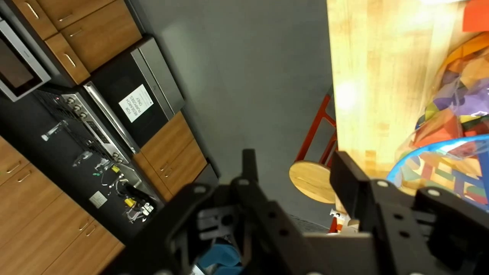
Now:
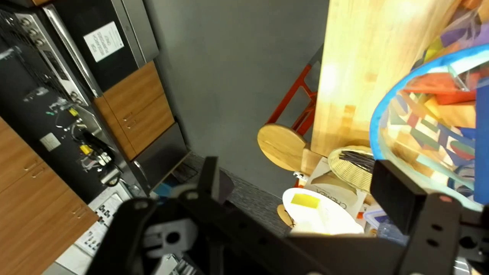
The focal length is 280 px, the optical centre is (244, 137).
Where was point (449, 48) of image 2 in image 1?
[444, 112]
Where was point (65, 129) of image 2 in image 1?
[109, 186]
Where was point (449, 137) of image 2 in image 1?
[465, 183]
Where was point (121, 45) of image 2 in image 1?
[151, 103]
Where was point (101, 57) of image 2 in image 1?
[135, 117]
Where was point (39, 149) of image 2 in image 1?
[89, 208]
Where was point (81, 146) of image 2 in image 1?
[126, 200]
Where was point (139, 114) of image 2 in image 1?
[173, 162]
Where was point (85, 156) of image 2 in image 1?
[130, 208]
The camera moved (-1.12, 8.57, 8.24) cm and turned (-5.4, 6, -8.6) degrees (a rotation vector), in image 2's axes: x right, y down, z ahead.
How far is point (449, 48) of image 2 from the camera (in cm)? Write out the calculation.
Match in image 1: (444, 112)
Lens distortion: small
With the camera's turn undone = (444, 112) rotated by (5.4, -6, 8.6) degrees = (407, 114)
Disparity in y = 114 - 48 = 66 px
Pixels from centre = 114 - 137 = -23 px
Depth = (focal length * move down - pixels from centre * move ahead) / disparity = (280 * 8.57 - (-23) * 8.24) / 66 = (2399.6 - (-189.52)) / 66 = 2589.12 / 66 = 39.2 cm
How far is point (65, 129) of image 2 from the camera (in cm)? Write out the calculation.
Match in image 1: (109, 186)
Lens distortion: small
With the camera's turn undone = (109, 186) rotated by (5.4, -6, 8.6) degrees = (68, 137)
Disparity in y = 137 - 129 = 8 px, too small to triangulate
Depth by eye: about 299.5 cm
